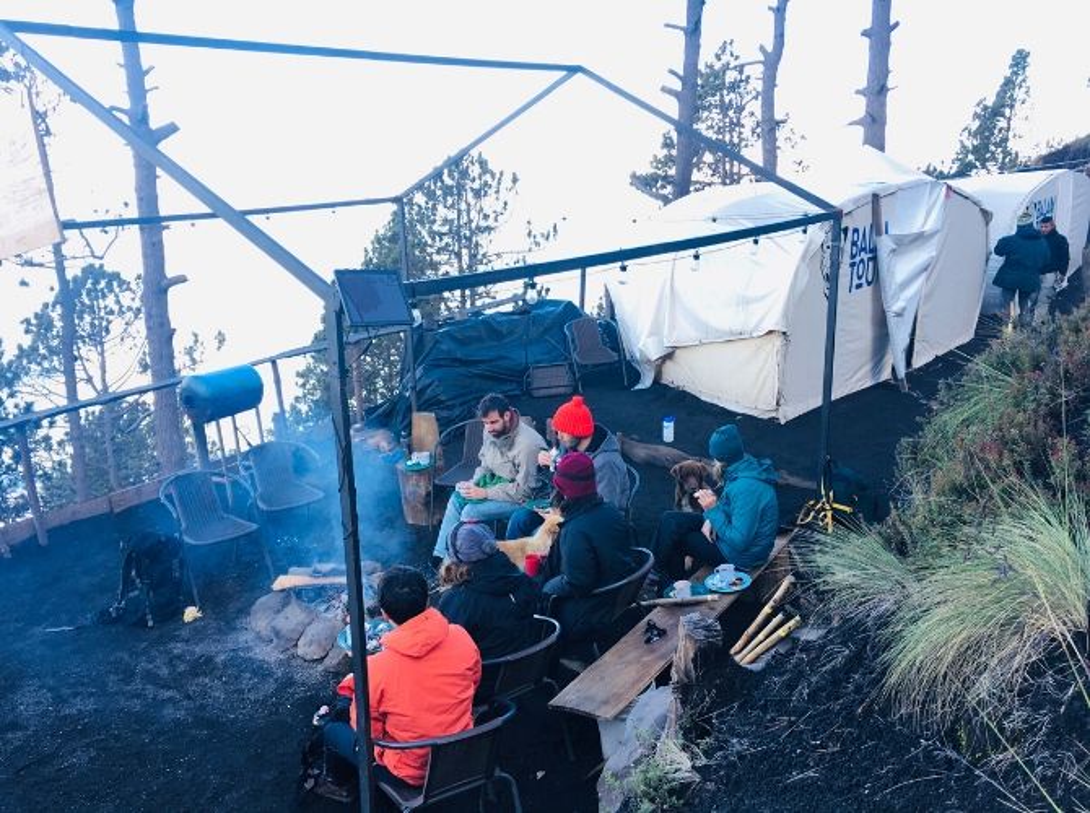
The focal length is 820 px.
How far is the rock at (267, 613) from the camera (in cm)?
577.3
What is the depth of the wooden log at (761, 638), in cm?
400.4
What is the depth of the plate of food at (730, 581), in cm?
476.2
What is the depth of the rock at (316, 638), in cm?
534.4
